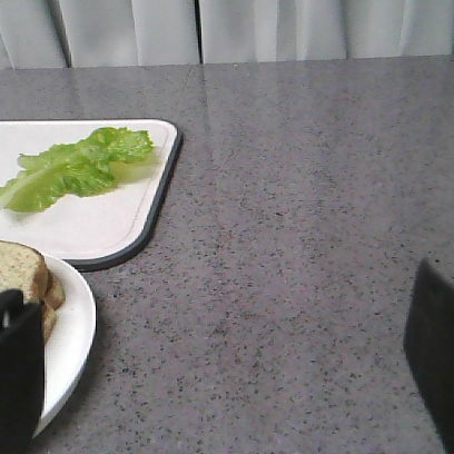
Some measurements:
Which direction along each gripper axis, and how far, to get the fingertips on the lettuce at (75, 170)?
Left by 13.2 cm / down by 10.5 cm / forward by 38.0 cm
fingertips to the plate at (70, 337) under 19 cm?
No
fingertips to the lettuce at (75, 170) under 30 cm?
No
